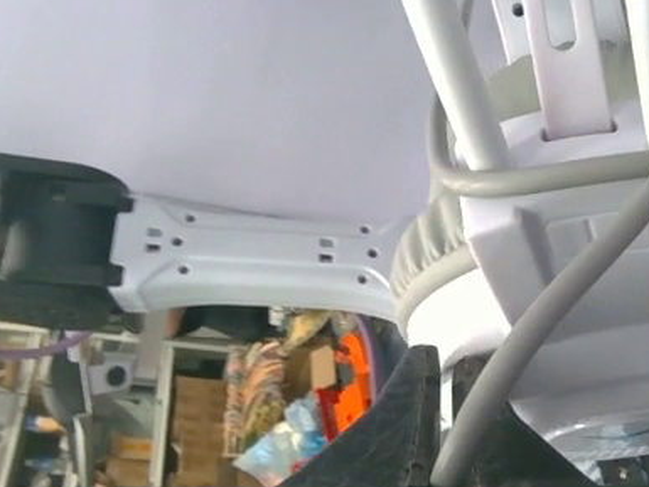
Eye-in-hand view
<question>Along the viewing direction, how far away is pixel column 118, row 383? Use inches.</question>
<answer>36.8 inches</answer>
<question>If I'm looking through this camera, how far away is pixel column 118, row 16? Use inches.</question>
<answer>27.9 inches</answer>
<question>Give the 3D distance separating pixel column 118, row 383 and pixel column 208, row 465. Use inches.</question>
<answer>113.2 inches</answer>
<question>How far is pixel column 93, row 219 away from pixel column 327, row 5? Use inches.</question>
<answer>13.5 inches</answer>
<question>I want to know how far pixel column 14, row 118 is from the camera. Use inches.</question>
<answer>30.8 inches</answer>
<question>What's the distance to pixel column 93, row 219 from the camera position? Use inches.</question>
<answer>18.5 inches</answer>
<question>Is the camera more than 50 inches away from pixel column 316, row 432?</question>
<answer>Yes</answer>
